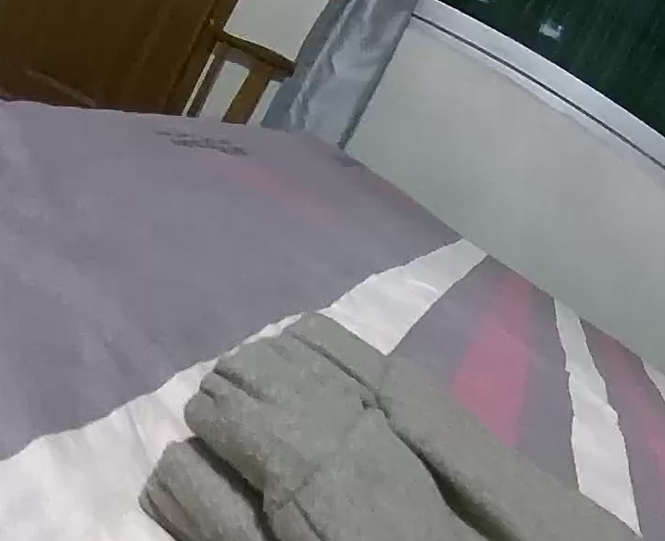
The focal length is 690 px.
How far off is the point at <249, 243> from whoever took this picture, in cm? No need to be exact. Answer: about 48 cm
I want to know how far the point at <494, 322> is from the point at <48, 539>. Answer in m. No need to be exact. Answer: about 0.60 m
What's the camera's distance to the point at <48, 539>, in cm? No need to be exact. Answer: about 16 cm
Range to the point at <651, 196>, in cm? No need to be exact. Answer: about 169 cm
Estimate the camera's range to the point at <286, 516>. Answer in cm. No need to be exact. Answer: about 17 cm
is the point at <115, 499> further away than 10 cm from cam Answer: yep
